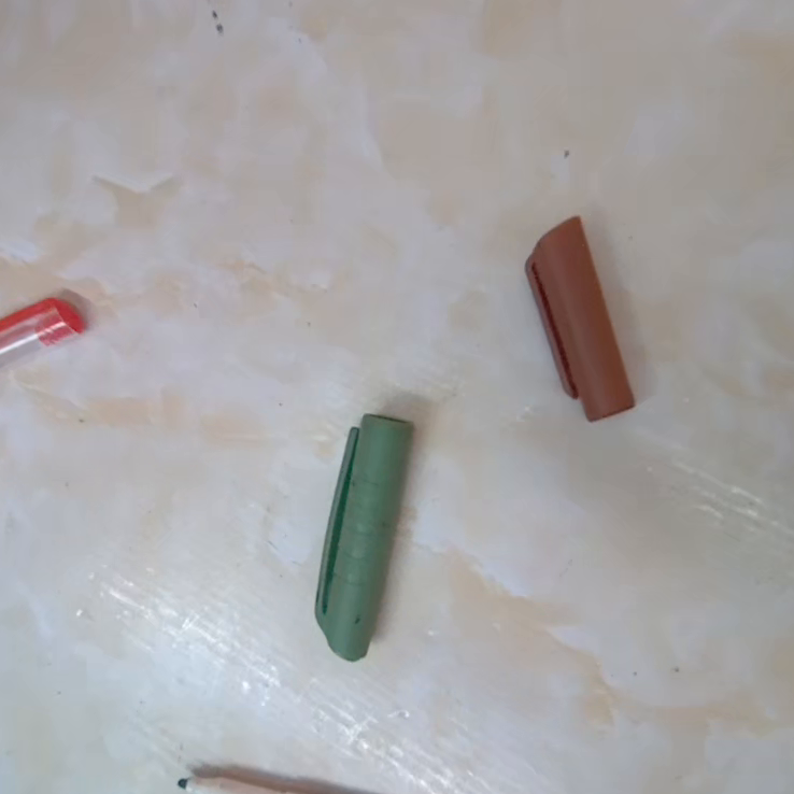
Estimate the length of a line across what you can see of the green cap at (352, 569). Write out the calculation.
Real span ~ 5.8 cm
Edges: (335, 653), (386, 416)
Apparent span = sqrt((386 - 335)**2 + (653 - 416)**2) = 242 px
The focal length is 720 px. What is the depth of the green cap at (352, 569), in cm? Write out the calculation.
Distance = focal length * real span / apparent span = 720 * 5.8 / 242 = 17.3 cm
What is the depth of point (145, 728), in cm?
21.6
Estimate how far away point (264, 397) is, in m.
0.198
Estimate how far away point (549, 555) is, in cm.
17.7
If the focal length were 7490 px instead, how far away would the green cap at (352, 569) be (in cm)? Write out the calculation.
Distance = focal length * real span / apparent span = 7490 * 5.8 / 242 = 179.5 cm
